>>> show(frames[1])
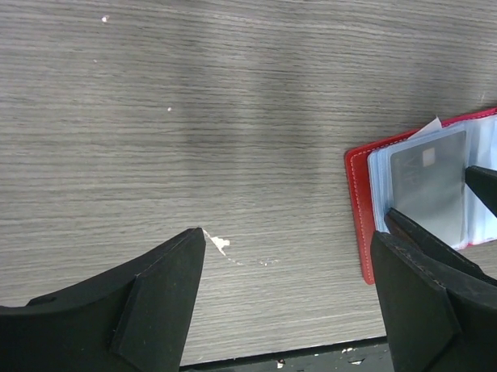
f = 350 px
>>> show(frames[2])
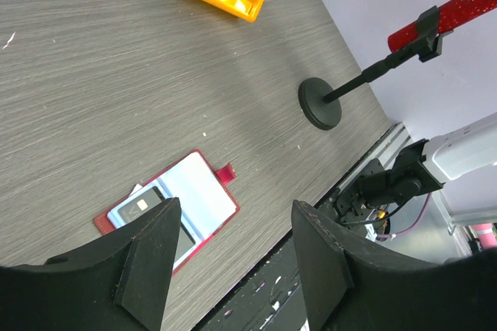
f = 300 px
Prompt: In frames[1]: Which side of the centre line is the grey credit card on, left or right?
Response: Right

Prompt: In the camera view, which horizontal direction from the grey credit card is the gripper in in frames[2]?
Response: Right

